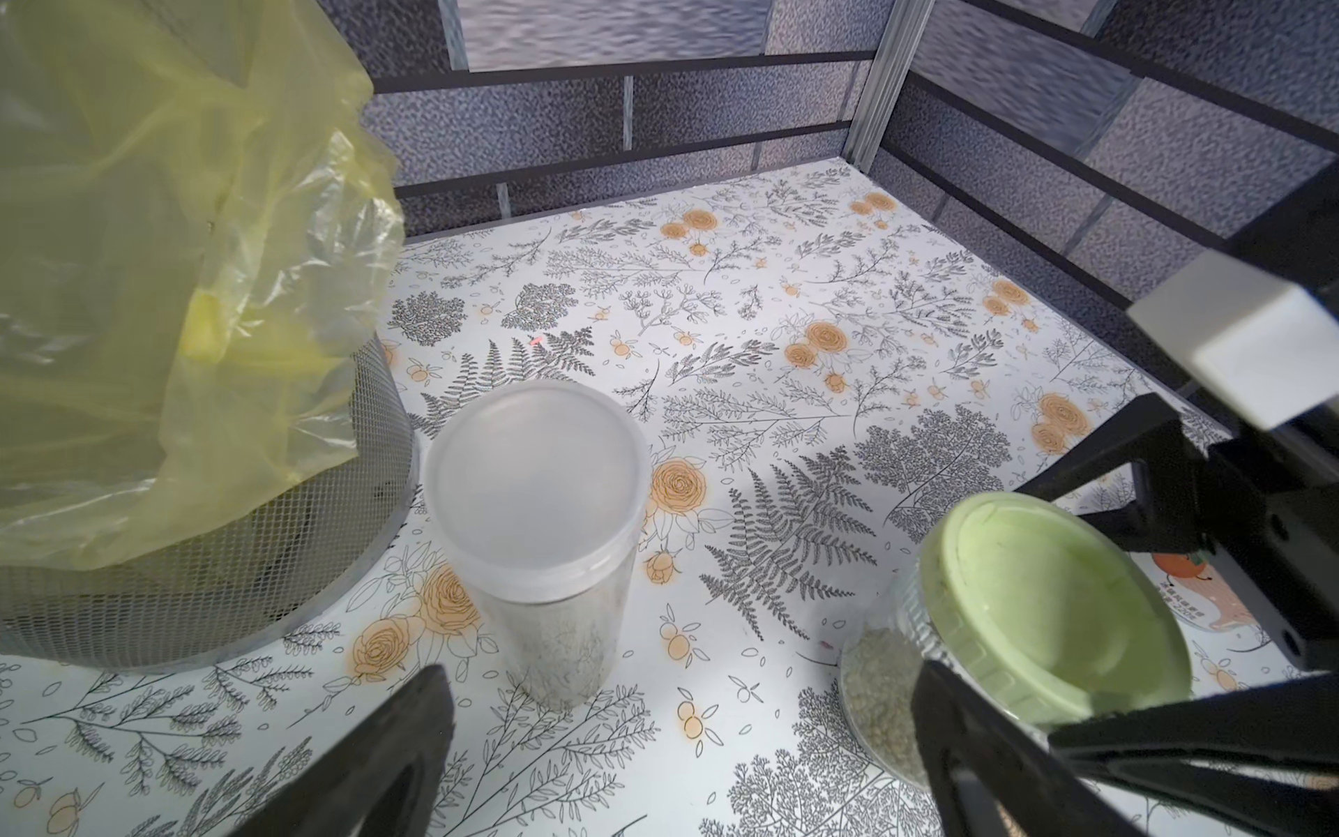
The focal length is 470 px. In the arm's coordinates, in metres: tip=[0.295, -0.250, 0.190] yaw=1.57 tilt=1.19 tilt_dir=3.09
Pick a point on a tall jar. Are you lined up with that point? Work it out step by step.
Tall jar: pixel (535, 521)
Spot straight below the gripper: (631, 781)
Error right in the image ≈ -0.033 m
Error up in the image ≈ 0.030 m
Image right, in the arm's axes = (cos(yaw), sin(yaw)) = (cos(1.57), sin(1.57)) = (0.001, 1.000)
Image up, in the arm's axes = (-sin(yaw), cos(yaw)) = (-1.000, 0.001)
Move = error right × image right + error up × image up = -0.033 × (0.001, 1.000) + 0.030 × (-1.000, 0.001) = (-0.030, -0.033) m
Target = tip + move = (0.295, -0.250) + (-0.030, -0.033) = (0.265, -0.283) m
Distance to move = √((-0.030)² + (-0.033)²) = 0.045 m
Lined up (within 0.02 m)? 0.045 ≥ 0.02, so no
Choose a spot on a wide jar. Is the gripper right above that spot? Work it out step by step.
Wide jar: pixel (890, 674)
Spot straight below the gripper: (631, 781)
Error right in the image ≈ 0.105 m
Error up in the image ≈ 0.029 m
Image right, in the arm's axes = (cos(yaw), sin(yaw)) = (cos(1.57), sin(1.57)) = (0.001, 1.000)
Image up, in the arm's axes = (-sin(yaw), cos(yaw)) = (-1.000, 0.001)
Move = error right × image right + error up × image up = 0.105 × (0.001, 1.000) + 0.029 × (-1.000, 0.001) = (-0.029, 0.105) m
Target = tip + move = (0.295, -0.250) + (-0.029, 0.105) = (0.266, -0.145) m
Distance to move = √((-0.029)² + 0.105²) = 0.109 m
Lined up (within 0.02 m)? 0.109 ≥ 0.02, so no
